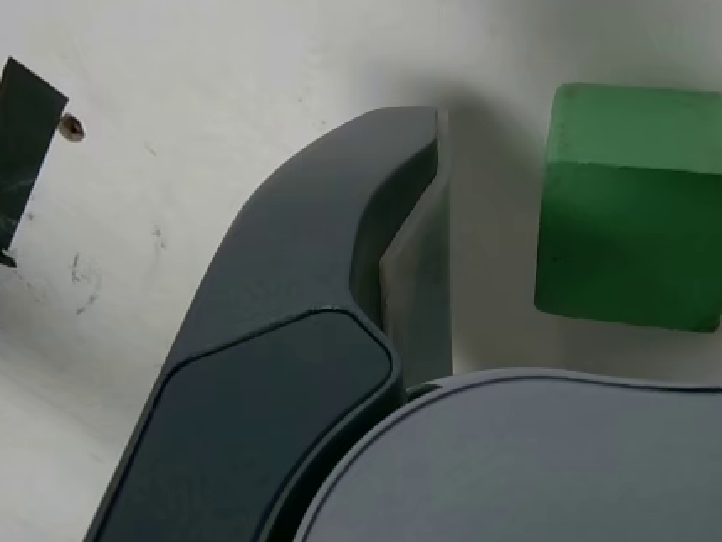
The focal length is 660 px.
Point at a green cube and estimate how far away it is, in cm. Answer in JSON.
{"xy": [648, 166], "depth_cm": 12.0}
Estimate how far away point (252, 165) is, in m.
0.191
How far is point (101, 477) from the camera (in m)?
0.306
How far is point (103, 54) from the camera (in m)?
0.181
